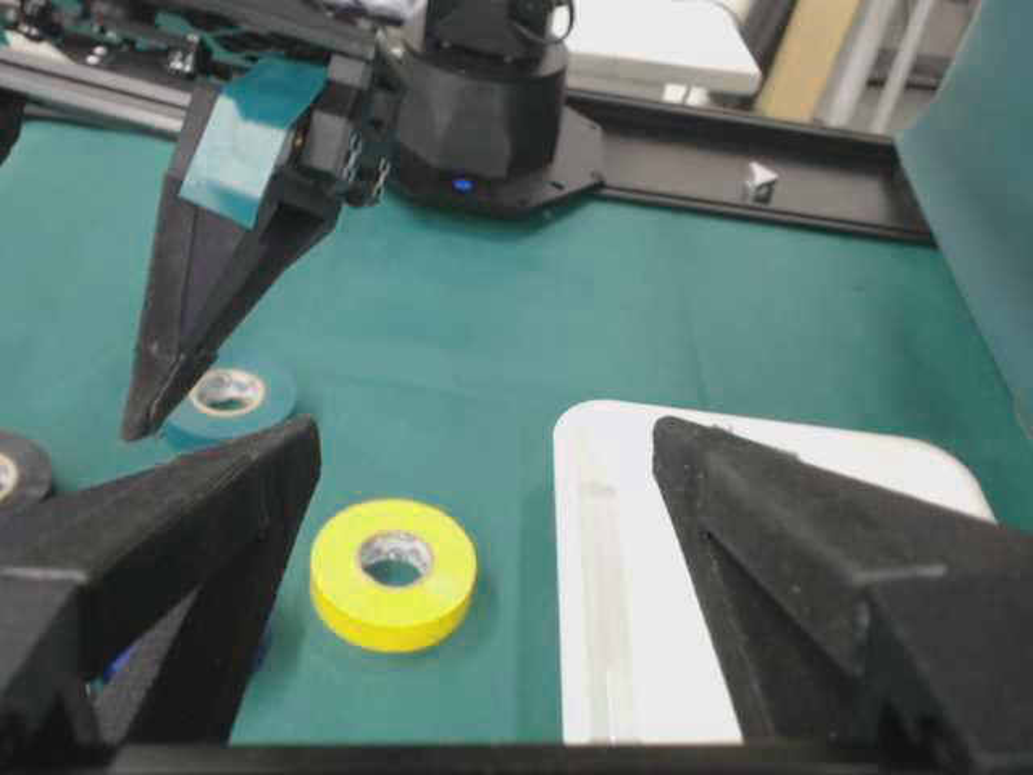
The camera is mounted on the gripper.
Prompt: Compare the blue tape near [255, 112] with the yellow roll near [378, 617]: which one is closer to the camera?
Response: The blue tape.

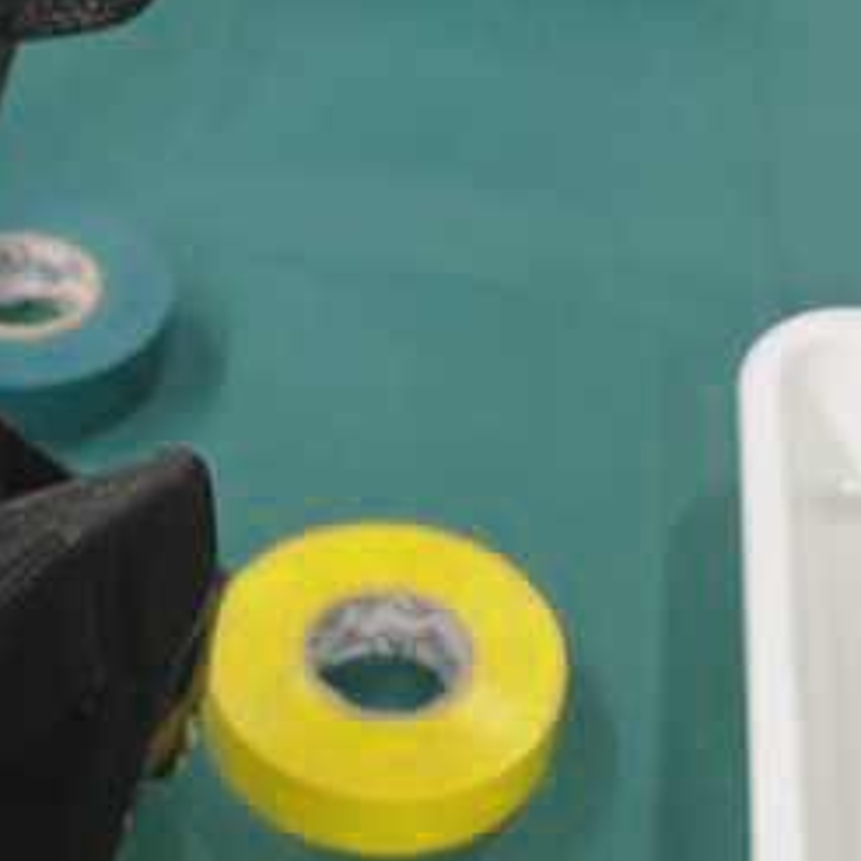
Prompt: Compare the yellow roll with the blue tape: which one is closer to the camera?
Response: The yellow roll.

